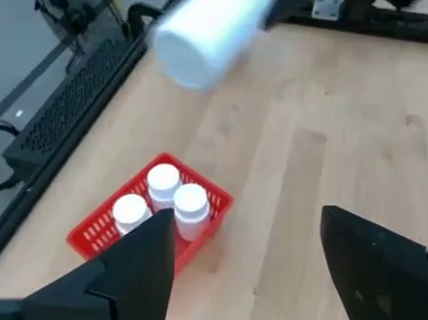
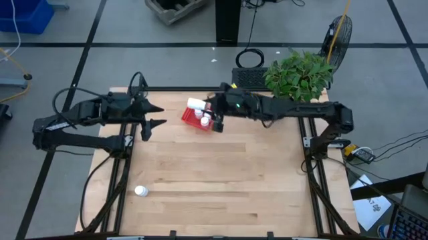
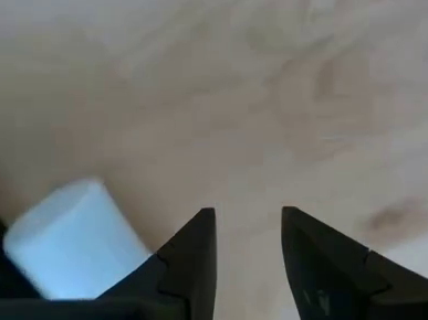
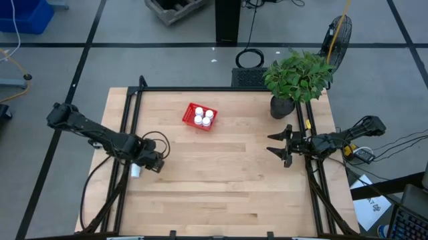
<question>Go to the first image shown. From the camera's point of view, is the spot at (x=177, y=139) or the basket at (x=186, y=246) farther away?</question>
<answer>The spot at (x=177, y=139) is the farther one.</answer>
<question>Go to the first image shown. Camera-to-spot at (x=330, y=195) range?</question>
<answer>18.3 inches from the camera.</answer>
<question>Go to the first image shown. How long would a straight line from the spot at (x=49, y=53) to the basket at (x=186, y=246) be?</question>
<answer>Around 79.2 inches, point to point.</answer>
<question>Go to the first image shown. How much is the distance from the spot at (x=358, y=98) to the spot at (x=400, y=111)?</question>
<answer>About 2.6 inches apart.</answer>
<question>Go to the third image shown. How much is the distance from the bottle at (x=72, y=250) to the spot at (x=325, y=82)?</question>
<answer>approx 4.4 inches</answer>
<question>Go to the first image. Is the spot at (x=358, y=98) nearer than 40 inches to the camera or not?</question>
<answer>yep</answer>
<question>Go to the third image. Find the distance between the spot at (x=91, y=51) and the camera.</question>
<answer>It's about 5.0 inches away.</answer>
